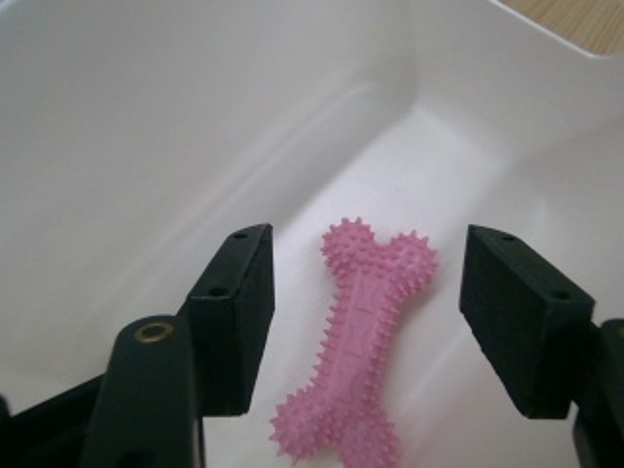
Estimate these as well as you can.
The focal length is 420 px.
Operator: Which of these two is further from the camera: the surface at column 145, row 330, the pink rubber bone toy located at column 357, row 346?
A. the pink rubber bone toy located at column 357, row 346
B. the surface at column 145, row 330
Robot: A
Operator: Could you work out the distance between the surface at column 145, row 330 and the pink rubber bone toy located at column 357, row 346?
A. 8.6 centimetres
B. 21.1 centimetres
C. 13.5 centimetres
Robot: C
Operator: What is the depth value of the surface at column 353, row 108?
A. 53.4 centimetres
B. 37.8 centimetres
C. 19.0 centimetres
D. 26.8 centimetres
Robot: D
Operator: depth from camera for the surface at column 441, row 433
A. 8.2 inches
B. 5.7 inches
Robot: A
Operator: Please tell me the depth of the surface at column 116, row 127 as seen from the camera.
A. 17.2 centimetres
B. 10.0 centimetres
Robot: A
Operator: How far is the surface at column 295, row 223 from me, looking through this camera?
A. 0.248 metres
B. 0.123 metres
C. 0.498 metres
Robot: A
